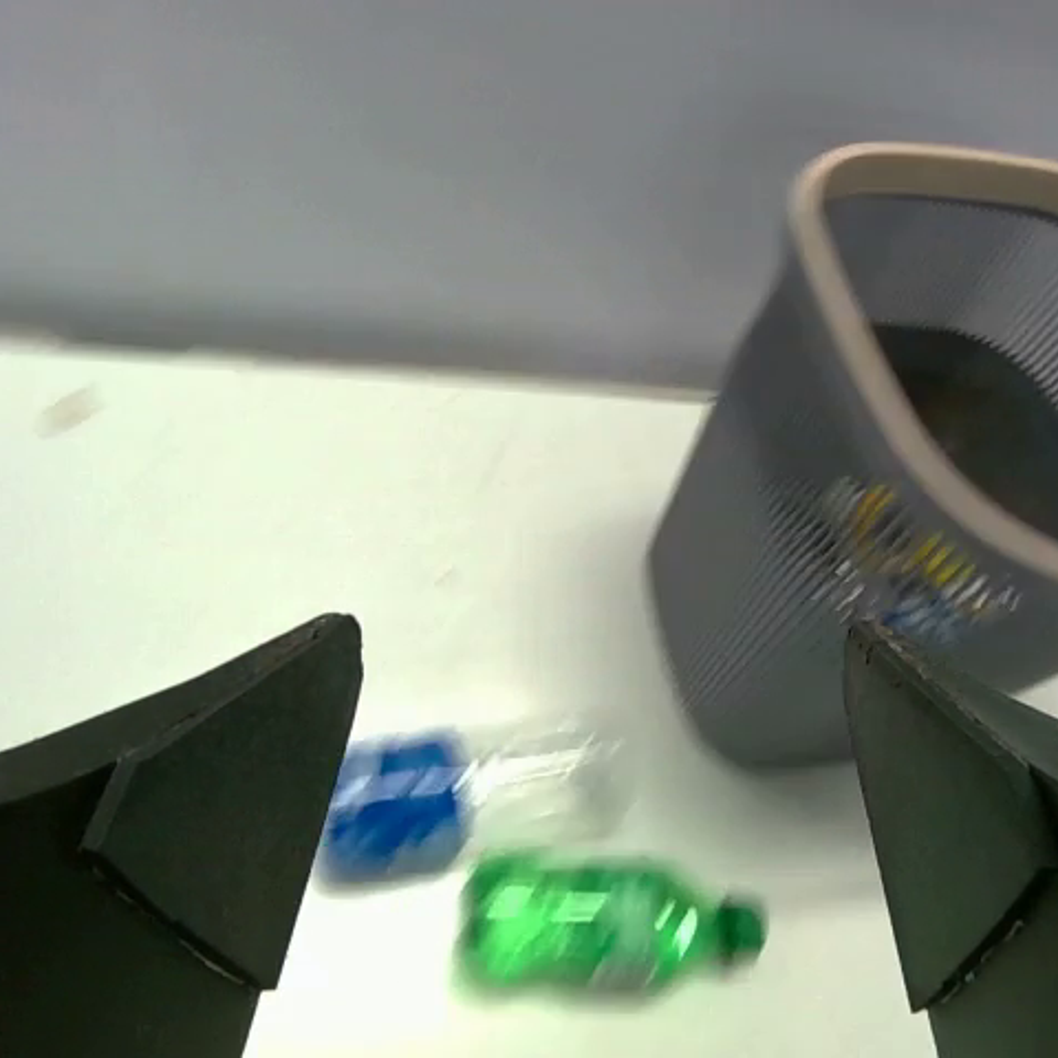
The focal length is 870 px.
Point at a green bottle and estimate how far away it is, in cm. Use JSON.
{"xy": [580, 926], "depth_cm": 42.7}
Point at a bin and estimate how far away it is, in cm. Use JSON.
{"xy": [823, 596], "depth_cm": 38.7}
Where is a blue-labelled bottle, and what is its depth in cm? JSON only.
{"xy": [459, 783], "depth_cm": 44.0}
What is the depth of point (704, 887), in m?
0.51
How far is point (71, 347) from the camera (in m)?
0.58
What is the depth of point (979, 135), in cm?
57.3
